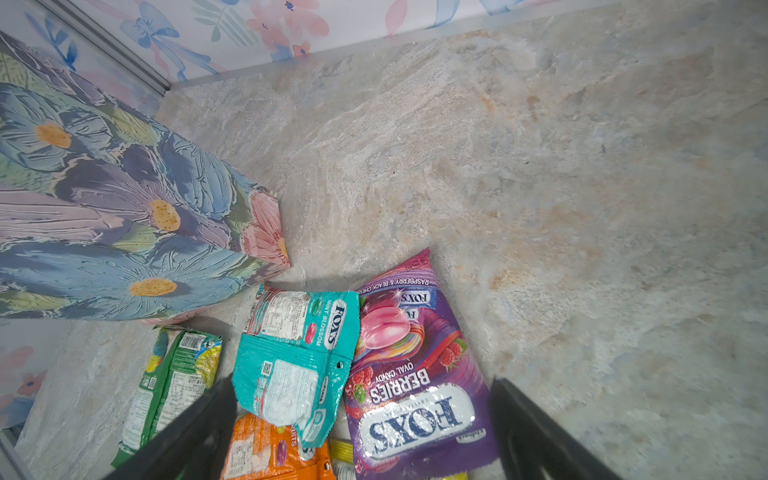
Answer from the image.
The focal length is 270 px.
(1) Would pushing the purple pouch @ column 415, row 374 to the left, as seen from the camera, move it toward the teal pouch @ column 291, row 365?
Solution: yes
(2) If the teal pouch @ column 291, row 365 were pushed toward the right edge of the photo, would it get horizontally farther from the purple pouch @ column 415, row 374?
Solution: no
